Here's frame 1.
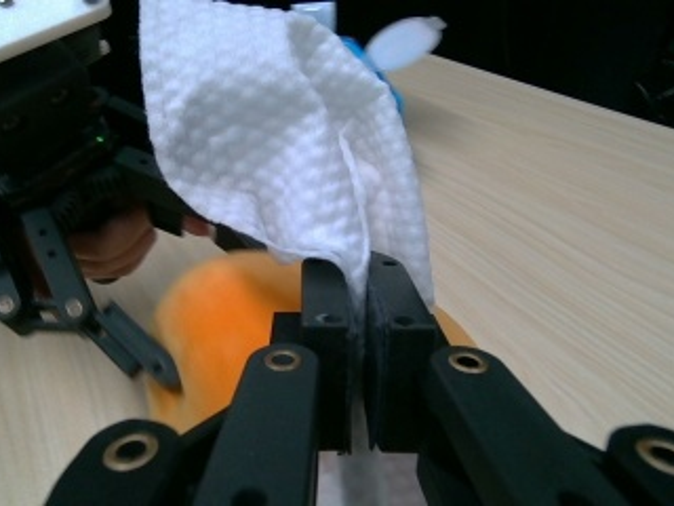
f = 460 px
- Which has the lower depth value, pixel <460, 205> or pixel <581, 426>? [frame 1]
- Pixel <581, 426>.
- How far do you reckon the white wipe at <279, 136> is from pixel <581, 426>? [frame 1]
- 211 mm.
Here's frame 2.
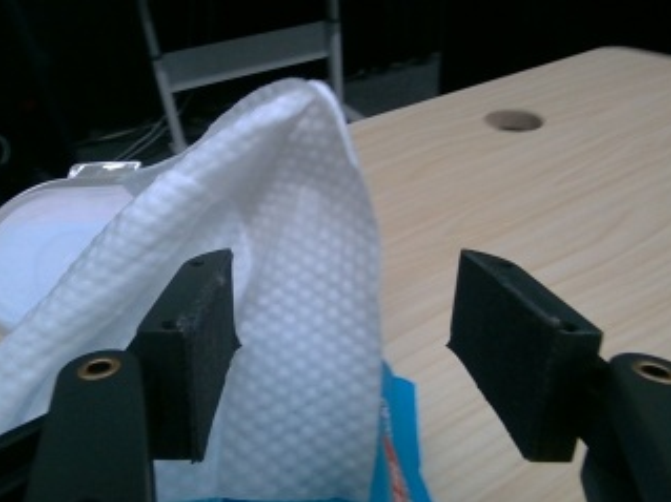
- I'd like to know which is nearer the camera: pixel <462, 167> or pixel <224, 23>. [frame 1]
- Pixel <224, 23>.
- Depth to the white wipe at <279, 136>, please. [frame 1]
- 97 mm.
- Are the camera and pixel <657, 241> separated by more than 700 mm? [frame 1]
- Nope.
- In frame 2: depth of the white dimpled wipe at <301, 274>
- 115 mm.
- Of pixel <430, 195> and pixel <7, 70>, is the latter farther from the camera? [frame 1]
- Nope.
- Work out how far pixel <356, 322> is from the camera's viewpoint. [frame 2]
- 107 mm.
